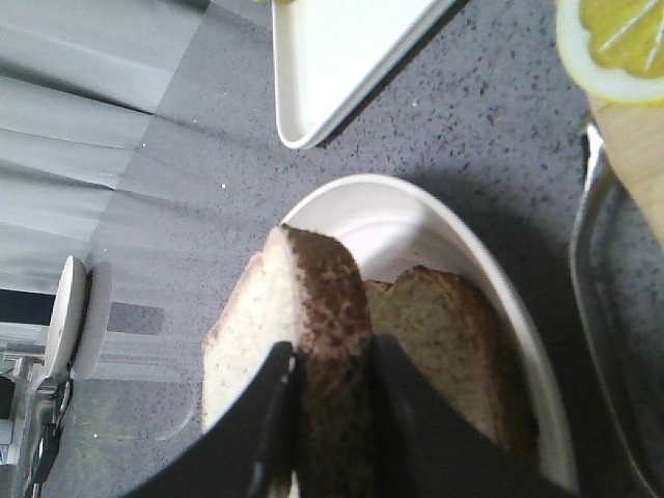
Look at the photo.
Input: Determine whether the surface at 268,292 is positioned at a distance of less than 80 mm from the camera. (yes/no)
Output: No.
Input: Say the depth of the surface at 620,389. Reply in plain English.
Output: Its depth is about 122 mm.
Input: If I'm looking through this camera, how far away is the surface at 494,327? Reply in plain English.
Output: That's 139 mm.
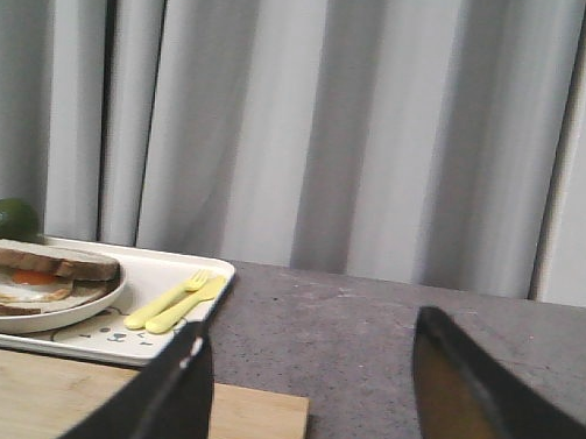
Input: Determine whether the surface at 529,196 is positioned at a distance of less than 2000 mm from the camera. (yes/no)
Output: Yes.
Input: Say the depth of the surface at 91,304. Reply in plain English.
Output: Its depth is about 548 mm.
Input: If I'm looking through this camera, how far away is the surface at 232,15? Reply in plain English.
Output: That's 770 mm.
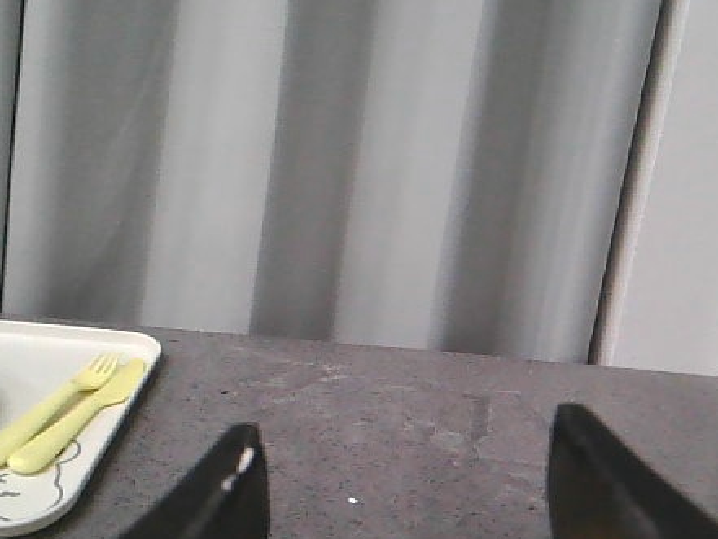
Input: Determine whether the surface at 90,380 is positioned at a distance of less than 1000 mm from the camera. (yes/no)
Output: Yes.
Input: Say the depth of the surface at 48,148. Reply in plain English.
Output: Its depth is about 706 mm.
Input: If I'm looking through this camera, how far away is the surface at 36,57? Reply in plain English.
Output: That's 681 mm.
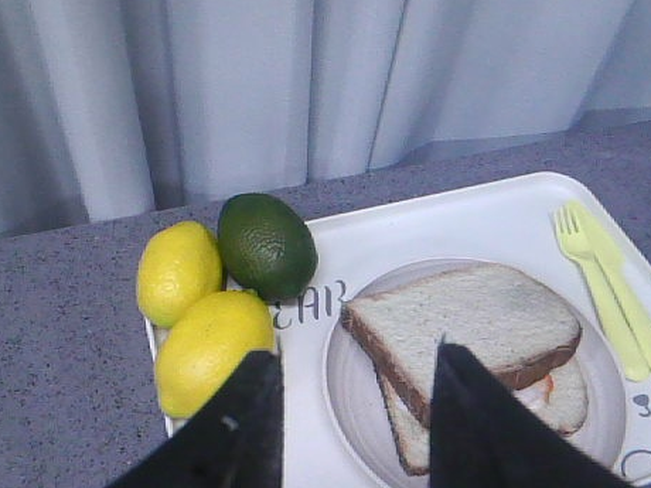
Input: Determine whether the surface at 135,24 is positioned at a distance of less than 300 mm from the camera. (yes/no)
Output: No.
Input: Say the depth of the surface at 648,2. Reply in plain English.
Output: Its depth is about 597 mm.
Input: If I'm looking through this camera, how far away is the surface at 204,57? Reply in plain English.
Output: That's 489 mm.
